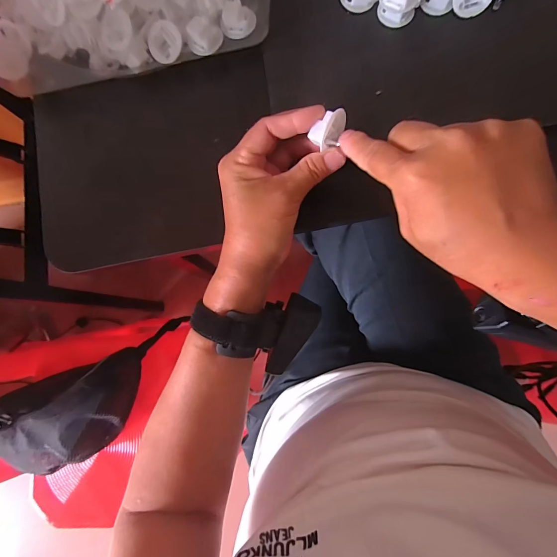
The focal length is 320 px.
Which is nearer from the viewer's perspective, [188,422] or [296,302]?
[188,422]

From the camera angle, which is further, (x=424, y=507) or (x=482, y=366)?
(x=482, y=366)

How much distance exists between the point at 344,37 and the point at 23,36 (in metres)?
0.303

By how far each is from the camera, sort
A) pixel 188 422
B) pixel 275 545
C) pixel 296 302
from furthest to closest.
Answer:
pixel 296 302
pixel 188 422
pixel 275 545

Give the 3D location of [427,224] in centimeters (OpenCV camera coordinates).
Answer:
(8.5, -3.1, 18.3)

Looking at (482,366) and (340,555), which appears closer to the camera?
(340,555)

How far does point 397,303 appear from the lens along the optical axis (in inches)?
15.01

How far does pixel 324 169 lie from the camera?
0.789 ft

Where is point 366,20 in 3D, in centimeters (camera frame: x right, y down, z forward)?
(8.4, -24.4, 30.5)

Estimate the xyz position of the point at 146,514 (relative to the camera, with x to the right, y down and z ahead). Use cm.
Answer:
(-9.3, 16.7, 22.8)

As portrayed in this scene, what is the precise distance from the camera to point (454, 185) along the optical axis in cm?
16.8

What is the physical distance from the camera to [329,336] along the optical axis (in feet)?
1.447

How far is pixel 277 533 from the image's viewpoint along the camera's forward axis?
21.0cm

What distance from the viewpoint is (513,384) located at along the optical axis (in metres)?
0.382

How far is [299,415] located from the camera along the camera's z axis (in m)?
0.366

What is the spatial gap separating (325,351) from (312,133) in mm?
278

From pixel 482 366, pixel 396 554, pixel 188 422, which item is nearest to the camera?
pixel 396 554

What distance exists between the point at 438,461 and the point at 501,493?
0.036m

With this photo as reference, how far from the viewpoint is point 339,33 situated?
0.307 m

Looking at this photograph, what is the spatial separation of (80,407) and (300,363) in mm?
340

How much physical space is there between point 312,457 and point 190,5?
0.421 meters

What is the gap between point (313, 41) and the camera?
1.009 ft

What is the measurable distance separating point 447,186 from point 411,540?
196mm
